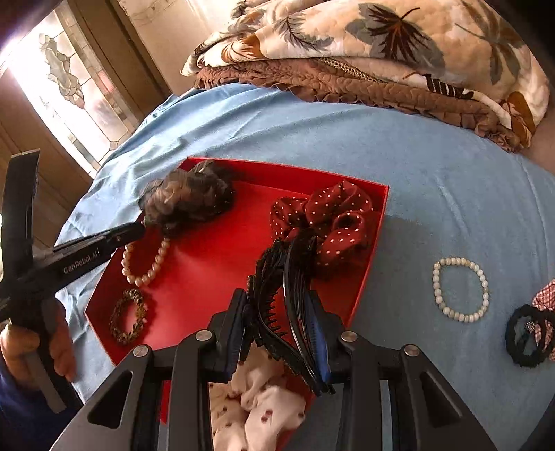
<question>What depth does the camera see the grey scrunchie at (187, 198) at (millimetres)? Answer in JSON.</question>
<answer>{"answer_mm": 170}</answer>
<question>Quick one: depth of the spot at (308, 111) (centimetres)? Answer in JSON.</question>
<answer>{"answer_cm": 29.8}</answer>
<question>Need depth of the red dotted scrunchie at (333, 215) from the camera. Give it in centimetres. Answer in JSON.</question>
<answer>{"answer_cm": 14.6}</answer>
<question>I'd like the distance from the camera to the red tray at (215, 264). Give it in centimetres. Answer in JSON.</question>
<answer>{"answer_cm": 18.6}</answer>
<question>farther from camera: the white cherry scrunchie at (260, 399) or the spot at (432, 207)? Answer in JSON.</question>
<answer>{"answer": "spot at (432, 207)"}</answer>
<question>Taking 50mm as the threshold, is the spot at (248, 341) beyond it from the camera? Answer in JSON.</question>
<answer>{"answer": true}</answer>
